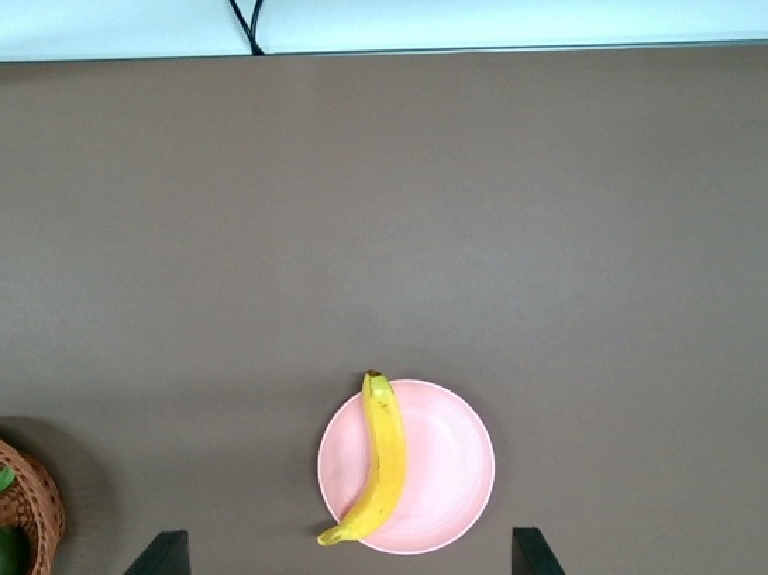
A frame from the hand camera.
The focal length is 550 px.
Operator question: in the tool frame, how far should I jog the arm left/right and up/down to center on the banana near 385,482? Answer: right by 1.3 cm and down by 13.9 cm
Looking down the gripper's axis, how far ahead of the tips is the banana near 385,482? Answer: 40.2 cm
